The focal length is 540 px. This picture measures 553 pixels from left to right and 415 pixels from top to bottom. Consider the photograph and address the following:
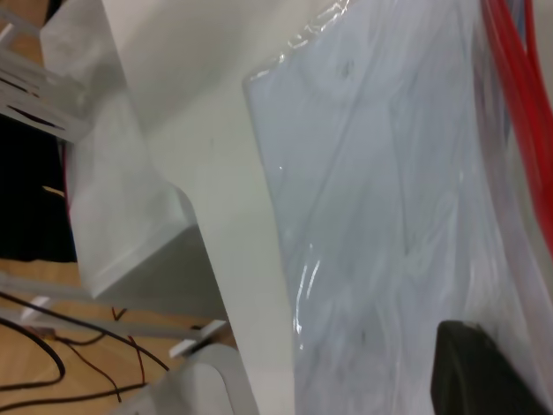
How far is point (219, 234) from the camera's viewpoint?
0.37 metres

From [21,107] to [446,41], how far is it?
0.79 metres

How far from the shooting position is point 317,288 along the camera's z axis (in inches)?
12.35

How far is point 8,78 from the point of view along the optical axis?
0.90m

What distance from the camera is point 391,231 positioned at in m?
0.29

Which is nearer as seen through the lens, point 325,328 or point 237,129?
point 325,328

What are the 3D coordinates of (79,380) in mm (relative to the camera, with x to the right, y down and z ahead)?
(-589, 518, 1614)

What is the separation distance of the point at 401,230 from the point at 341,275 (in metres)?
0.04

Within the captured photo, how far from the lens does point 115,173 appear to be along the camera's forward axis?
91.3cm

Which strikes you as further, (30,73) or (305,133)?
(30,73)

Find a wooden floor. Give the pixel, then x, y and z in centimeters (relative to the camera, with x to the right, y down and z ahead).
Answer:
(28, 359), at (-87.3, 53.7, 189.8)

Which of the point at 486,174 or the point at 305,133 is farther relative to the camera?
the point at 305,133

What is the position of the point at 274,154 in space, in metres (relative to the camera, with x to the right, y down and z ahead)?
(-0.001, -0.036, 0.359)

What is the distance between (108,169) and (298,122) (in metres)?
0.65

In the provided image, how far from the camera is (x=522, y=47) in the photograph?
0.27 meters

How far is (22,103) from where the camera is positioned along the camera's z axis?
0.89 metres

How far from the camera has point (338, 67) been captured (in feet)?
1.12

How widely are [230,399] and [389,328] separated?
43.6 cm
